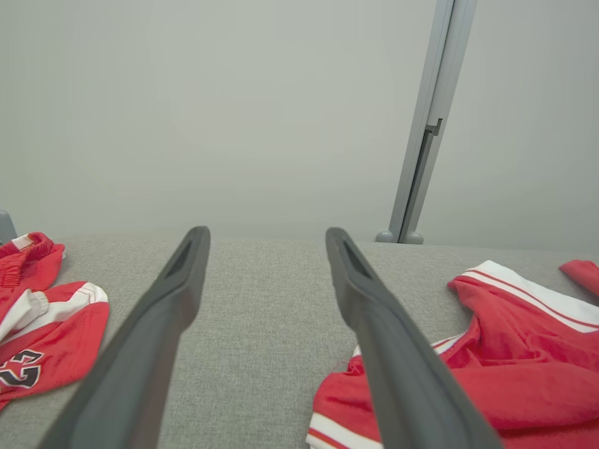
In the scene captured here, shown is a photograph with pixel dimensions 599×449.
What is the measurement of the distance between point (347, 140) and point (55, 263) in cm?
54.0

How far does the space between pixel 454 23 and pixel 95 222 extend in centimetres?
87.9

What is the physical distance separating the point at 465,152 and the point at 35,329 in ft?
2.44

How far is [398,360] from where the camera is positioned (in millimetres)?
64

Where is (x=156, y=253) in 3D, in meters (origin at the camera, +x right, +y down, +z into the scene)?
(-0.182, 0.037, 0.377)

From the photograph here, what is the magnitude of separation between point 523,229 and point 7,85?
3.892 feet

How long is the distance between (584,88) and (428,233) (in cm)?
40.7

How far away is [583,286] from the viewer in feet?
1.20

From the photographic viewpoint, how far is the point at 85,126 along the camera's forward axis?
610 millimetres

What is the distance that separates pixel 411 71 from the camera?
0.59m

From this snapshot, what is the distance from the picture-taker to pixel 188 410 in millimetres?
198

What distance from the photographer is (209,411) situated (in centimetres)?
19.8

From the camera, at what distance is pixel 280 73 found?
581mm

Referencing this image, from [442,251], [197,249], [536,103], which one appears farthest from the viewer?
[536,103]

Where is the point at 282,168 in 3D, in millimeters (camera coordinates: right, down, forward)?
(-37, -122, 666)

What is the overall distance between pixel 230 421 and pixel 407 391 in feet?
0.58

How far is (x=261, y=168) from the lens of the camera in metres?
0.67

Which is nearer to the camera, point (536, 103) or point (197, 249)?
point (197, 249)

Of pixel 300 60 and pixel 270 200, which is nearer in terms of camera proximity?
pixel 300 60

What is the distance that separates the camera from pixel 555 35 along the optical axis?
22.05 inches

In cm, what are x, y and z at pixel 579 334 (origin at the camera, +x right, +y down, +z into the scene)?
(23.6, 9.3, 26.8)

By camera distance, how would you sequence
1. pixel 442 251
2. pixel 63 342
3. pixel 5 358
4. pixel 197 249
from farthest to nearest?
1. pixel 442 251
2. pixel 63 342
3. pixel 5 358
4. pixel 197 249
